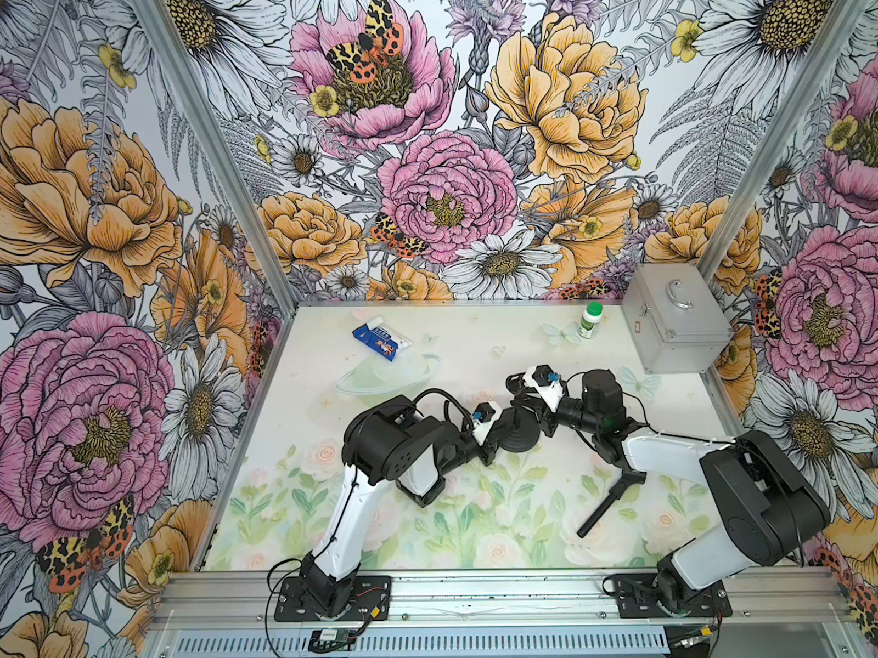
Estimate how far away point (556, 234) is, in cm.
109.6
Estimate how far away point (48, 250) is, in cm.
55.3
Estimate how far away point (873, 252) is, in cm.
69.4
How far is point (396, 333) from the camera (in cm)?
114.4
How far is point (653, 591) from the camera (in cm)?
75.8
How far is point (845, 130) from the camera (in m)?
0.74
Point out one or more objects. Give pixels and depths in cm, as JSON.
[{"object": "aluminium front rail", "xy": [421, 594], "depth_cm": 77.4}, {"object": "blue gauze bandage packet", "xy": [388, 343], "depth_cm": 109.8}, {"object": "white green-capped pill bottle", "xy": [592, 315], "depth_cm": 109.1}]
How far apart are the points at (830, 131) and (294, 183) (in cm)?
110.6
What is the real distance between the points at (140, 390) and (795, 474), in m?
0.97
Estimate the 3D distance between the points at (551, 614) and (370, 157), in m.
0.99
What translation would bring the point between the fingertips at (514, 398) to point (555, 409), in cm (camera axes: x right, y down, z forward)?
7.0, 1.0, -8.1
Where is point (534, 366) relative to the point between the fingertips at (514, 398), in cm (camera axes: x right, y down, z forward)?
2.8, -7.3, -10.0
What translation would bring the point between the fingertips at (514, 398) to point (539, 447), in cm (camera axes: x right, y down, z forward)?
6.3, 12.2, 7.2
